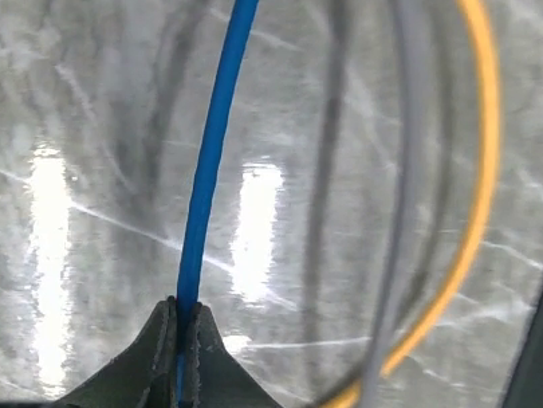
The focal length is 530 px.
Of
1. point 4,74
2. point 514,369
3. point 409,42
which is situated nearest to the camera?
point 4,74

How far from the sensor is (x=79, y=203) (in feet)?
0.571

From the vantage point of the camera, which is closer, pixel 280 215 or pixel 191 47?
pixel 191 47

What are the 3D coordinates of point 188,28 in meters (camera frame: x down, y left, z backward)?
(-0.055, 0.026, -0.169)

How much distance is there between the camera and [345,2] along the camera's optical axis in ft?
0.586

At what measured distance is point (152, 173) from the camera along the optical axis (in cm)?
17.7

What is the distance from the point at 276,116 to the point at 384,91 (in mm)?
38

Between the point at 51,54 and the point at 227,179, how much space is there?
69 millimetres

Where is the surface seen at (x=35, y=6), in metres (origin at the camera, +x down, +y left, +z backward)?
(-0.060, 0.071, -0.156)

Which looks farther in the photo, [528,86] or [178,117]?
[528,86]

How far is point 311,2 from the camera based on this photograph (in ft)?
0.577

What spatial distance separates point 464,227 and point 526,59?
0.204 ft

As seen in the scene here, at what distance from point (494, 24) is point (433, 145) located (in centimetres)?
4.3

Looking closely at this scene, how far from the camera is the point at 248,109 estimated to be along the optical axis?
0.180 metres

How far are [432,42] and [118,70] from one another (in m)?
0.105

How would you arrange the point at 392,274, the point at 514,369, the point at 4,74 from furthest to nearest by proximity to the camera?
the point at 514,369
the point at 392,274
the point at 4,74

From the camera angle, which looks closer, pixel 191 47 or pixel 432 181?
pixel 191 47

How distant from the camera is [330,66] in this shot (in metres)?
0.183

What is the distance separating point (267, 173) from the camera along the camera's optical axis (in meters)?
0.187

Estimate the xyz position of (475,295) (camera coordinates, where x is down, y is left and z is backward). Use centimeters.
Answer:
(3.8, -8.3, -22.2)

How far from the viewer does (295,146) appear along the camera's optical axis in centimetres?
18.7

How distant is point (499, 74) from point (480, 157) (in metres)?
0.029

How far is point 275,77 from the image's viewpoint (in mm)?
179
